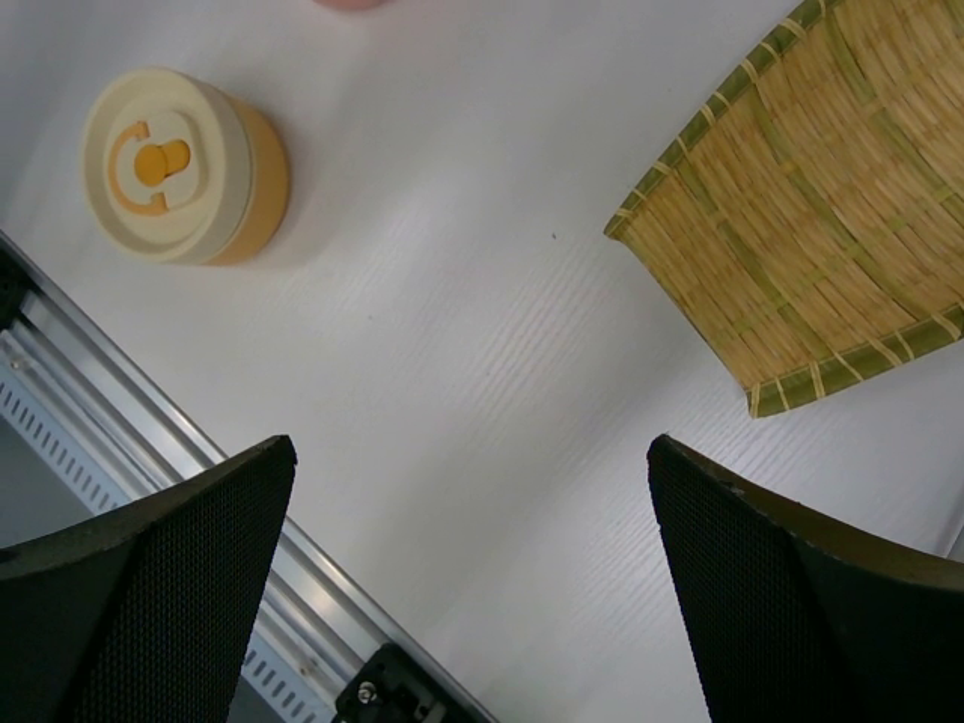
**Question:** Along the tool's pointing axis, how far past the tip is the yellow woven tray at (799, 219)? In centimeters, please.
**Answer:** 16.6 centimeters.

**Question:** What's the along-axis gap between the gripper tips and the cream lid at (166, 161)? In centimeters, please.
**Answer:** 23.9 centimeters.

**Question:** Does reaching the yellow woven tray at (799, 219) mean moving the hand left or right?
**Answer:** Right.

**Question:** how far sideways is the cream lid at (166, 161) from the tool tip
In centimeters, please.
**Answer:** Left by 18.4 centimeters.

